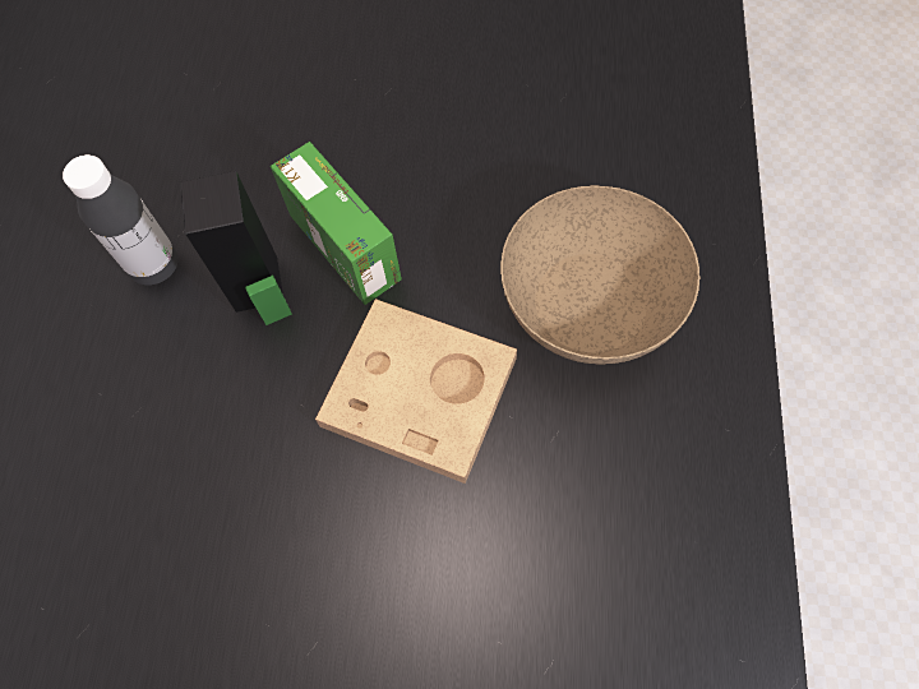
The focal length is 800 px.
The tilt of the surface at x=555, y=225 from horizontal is 62°.
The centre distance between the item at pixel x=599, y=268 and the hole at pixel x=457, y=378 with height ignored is 0.14m.
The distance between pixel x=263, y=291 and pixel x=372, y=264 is 0.09m.
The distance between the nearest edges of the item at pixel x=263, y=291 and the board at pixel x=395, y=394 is 0.07m.
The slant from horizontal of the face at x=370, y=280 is 90°.
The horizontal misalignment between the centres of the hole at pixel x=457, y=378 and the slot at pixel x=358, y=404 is 0.08m.
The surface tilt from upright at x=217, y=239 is 0°.
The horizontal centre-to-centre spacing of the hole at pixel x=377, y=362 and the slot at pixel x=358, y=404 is 0.04m.
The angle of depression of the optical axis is 66°.
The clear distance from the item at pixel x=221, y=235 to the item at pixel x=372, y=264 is 0.03m.
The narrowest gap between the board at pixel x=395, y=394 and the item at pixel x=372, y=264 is 0.01m.
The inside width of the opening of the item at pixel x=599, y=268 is 0.15m.
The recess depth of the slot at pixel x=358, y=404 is 0.01m.
